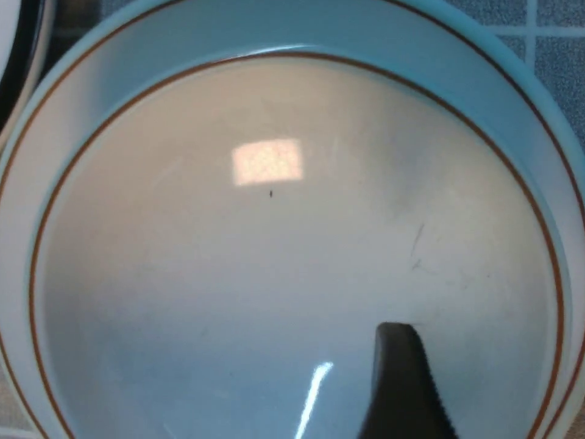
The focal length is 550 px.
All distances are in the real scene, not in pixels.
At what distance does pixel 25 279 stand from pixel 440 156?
0.122 metres

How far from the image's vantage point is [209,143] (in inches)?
6.13

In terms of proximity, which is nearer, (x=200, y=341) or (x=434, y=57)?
(x=434, y=57)

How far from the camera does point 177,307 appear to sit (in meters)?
0.165

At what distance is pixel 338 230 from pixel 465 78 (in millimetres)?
52

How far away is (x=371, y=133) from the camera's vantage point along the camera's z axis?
148 millimetres

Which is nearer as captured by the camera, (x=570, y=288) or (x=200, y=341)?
(x=570, y=288)

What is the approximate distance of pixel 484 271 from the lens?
0.148 metres

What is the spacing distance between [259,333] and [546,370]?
0.079m

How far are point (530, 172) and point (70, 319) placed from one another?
0.135 meters

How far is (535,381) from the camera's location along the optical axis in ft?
0.485

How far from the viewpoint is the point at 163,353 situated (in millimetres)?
166

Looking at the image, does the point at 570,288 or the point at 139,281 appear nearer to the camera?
the point at 570,288

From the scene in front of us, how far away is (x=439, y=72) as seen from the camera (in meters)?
0.143

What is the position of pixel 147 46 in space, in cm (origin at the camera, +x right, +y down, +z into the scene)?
(-4.0, -4.7, 15.1)

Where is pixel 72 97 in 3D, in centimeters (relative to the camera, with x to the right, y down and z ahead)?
(-6.1, -3.4, 15.3)

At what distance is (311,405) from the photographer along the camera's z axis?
16.2cm

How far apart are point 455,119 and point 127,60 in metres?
0.090

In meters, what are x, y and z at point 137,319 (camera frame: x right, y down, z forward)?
(-0.047, 0.030, 0.166)

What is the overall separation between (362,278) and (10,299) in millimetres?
102

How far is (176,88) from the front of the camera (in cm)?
15.0
